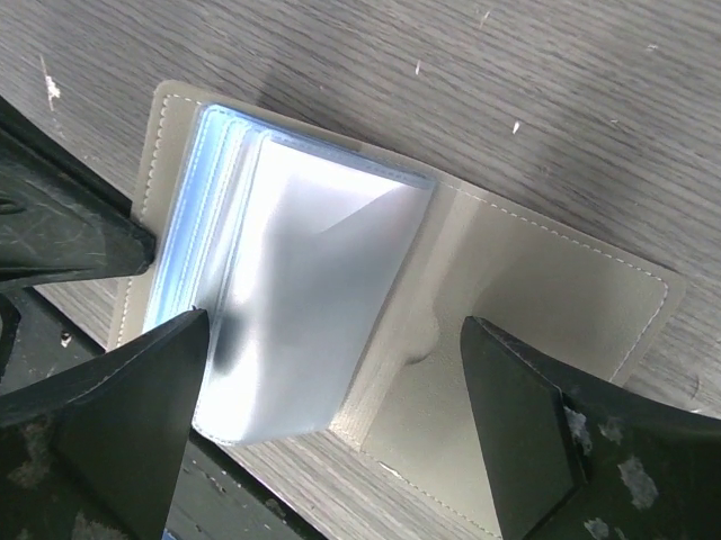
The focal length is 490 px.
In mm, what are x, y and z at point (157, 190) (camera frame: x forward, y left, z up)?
(138, 59, 23)

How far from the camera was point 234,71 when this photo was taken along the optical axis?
0.565ft

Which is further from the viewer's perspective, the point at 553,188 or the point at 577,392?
the point at 553,188

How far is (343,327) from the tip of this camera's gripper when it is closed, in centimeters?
1.1

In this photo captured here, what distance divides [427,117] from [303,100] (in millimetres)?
44

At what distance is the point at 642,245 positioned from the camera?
136 mm

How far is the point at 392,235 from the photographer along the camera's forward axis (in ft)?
0.495

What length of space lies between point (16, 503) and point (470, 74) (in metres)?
0.143

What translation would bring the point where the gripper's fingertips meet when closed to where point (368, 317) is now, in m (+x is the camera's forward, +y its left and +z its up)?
(0.015, -0.012, 0.001)

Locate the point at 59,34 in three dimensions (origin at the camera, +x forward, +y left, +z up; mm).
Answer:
(201, 129, 101)

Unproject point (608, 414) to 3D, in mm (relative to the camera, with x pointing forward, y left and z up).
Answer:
(75, -37, -22)

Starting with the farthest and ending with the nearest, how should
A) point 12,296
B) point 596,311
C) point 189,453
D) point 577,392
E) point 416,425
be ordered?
point 12,296 > point 189,453 > point 416,425 > point 596,311 > point 577,392

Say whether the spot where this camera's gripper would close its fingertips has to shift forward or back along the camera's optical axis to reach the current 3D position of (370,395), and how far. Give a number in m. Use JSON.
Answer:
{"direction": "forward", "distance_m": 0.029}

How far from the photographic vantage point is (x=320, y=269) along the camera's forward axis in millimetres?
143

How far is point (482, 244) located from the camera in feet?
0.499

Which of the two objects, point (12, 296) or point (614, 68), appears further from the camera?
point (12, 296)

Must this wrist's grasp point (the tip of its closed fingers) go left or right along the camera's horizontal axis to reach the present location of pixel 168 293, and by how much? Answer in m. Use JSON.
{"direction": "left", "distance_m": 0.049}

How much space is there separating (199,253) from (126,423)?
58 mm

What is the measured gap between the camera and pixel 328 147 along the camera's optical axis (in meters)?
0.135

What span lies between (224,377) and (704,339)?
0.136 m

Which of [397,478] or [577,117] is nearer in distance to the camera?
[577,117]

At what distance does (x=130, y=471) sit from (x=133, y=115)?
0.493ft

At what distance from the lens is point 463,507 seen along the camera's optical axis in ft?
0.568

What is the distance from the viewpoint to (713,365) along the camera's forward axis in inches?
5.32

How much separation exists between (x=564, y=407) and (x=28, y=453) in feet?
0.270

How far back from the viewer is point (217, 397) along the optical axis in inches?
5.88

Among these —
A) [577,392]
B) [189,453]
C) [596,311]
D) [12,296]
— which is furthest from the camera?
[12,296]
